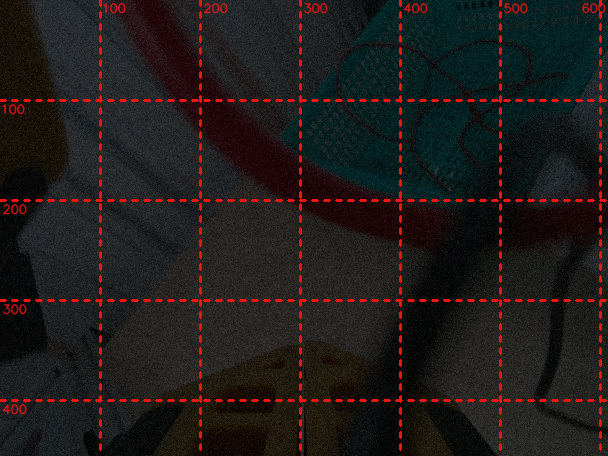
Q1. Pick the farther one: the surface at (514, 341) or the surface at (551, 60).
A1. surface at (551, 60)

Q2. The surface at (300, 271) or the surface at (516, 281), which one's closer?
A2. surface at (516, 281)

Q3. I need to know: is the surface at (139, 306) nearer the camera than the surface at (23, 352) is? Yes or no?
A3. No.

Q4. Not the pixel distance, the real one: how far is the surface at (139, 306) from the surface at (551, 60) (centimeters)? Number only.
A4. 63.3

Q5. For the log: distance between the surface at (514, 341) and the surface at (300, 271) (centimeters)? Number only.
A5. 23.0

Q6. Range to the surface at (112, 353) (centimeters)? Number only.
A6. 53.7

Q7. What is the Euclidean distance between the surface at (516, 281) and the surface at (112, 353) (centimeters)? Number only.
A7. 52.5

